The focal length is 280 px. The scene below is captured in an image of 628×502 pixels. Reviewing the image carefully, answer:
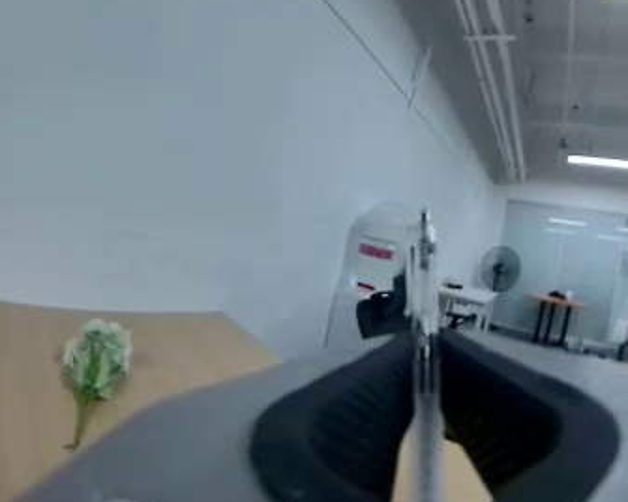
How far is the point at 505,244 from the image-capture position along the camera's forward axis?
13.652ft

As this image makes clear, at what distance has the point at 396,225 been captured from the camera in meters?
1.48

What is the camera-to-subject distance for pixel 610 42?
129.4 centimetres

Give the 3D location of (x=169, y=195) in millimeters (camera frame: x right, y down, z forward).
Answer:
(-468, -159, 920)

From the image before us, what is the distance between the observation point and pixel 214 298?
1.13 m

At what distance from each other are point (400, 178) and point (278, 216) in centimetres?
105.2

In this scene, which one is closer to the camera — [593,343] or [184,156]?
[184,156]

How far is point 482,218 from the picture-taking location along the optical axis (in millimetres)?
3974

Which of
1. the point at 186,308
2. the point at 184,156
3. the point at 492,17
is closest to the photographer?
the point at 184,156

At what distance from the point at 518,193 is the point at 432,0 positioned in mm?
3813

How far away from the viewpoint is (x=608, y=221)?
2961 millimetres

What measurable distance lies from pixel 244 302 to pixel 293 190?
0.51m

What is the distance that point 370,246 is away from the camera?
1.54 metres

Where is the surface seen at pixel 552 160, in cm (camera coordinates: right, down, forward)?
(407.0, -149.8, 356.2)

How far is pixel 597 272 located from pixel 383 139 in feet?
14.60

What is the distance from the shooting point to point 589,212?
10.421 feet

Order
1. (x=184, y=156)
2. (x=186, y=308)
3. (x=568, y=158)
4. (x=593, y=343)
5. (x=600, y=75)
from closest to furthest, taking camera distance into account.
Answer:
(x=184, y=156), (x=186, y=308), (x=600, y=75), (x=568, y=158), (x=593, y=343)

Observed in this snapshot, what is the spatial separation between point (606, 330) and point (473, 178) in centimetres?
346.4

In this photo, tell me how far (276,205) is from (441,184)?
6.200ft

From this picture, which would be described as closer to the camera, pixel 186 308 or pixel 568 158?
pixel 186 308

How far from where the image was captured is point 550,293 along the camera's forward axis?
11.858 ft

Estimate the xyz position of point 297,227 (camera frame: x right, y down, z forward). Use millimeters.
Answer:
(-79, -105, 1338)

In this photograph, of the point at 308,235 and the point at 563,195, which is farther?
the point at 563,195
